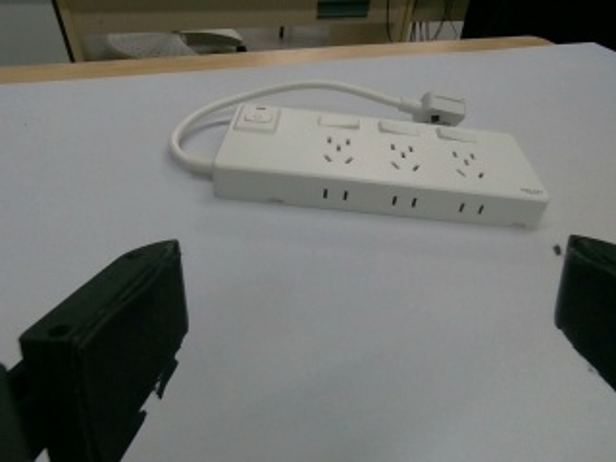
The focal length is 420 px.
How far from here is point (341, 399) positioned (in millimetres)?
177

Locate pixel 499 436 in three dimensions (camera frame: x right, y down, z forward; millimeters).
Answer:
(80, 85, 169)

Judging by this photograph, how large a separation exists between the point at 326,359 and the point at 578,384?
0.12m

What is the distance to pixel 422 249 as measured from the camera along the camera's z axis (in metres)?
0.25

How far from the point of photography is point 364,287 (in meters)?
0.23

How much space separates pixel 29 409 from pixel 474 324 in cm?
19.8

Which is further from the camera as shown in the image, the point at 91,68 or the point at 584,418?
the point at 91,68

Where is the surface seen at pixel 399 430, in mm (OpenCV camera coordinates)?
(37, 81, 168)

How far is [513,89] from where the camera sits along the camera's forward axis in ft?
1.48

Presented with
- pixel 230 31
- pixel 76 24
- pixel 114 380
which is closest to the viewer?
pixel 114 380

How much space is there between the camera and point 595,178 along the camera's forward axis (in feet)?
1.08

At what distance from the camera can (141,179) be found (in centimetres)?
28.1

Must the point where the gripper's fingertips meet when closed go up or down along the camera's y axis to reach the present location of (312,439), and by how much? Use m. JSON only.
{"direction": "down", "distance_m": 0.075}

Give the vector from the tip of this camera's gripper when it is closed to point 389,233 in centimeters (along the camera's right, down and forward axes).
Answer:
(3.6, -0.6, 14.6)

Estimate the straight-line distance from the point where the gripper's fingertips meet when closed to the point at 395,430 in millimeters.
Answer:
94

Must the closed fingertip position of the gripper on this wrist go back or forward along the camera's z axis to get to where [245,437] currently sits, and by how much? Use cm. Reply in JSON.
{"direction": "forward", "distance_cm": 5.0}

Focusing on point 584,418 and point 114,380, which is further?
point 584,418

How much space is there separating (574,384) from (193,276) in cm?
19.4

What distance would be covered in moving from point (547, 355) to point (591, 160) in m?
0.23

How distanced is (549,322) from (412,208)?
0.10 meters

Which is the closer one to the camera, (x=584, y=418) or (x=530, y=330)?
(x=584, y=418)

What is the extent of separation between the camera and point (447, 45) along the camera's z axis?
0.61 meters

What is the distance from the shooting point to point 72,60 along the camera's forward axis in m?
1.31

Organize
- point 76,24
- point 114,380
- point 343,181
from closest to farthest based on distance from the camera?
point 114,380
point 343,181
point 76,24

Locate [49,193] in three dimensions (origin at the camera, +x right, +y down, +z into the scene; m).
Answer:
(-0.160, -0.023, 0.264)

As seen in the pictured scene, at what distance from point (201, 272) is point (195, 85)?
231 mm

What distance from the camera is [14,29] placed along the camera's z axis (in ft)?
3.92
